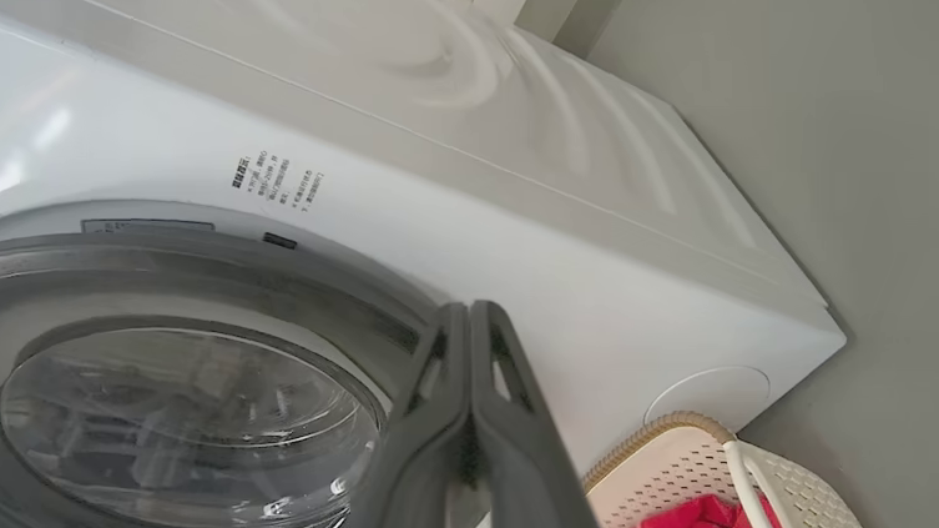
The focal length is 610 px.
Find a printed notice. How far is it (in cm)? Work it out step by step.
Position in the image: (276, 180)
Edge pixels: (236, 166), (316, 193)
Size in the image = √((316 - 236)² + (193 - 166)²) = 84 px
Actual size ≈ 4.9 cm
Depth = focal length × actual size / size in the image = 610 × 4.9 / 84 = 35.6 cm
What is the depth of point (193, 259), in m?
0.36
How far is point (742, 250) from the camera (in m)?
0.57
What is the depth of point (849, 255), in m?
0.57
